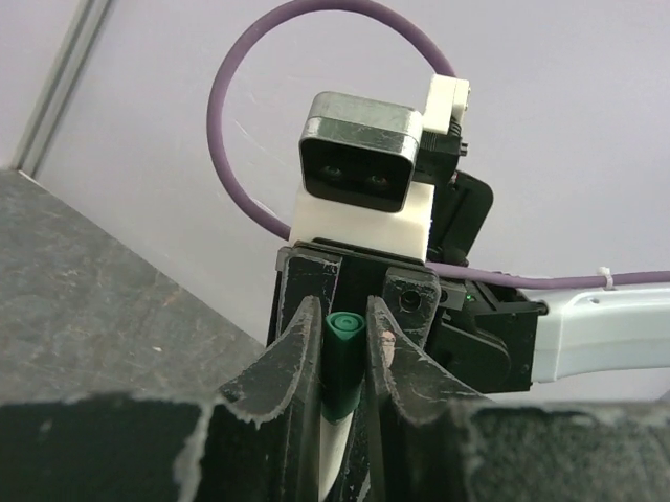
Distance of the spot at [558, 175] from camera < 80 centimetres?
yes

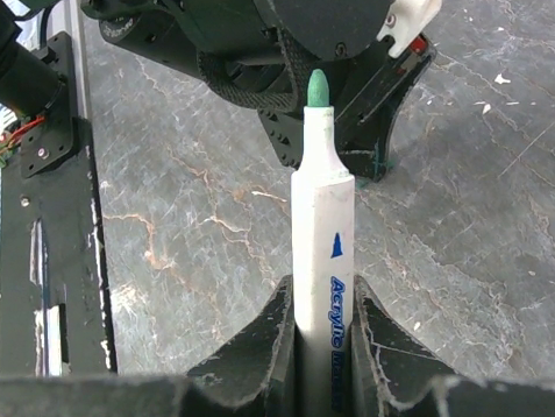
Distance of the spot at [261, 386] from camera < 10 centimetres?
yes

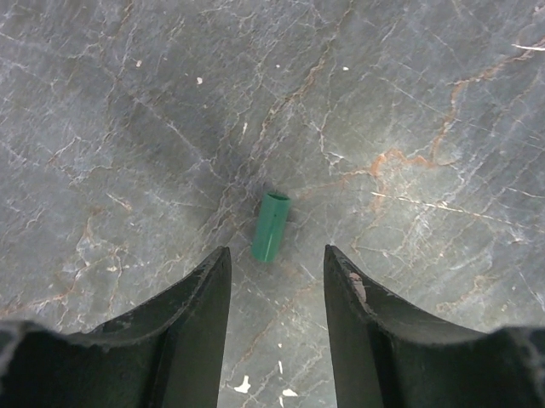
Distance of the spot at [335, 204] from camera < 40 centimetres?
yes

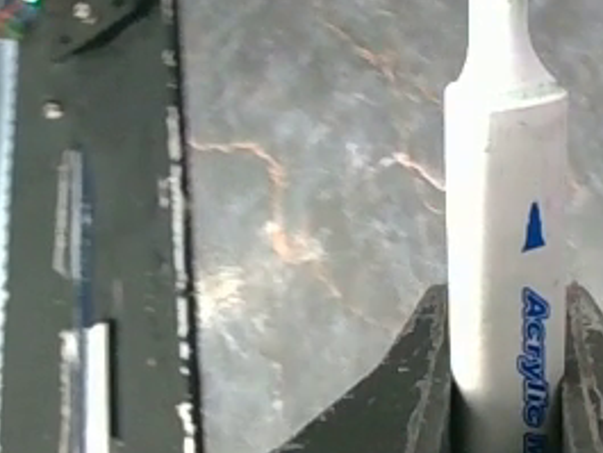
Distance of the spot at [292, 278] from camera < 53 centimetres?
yes

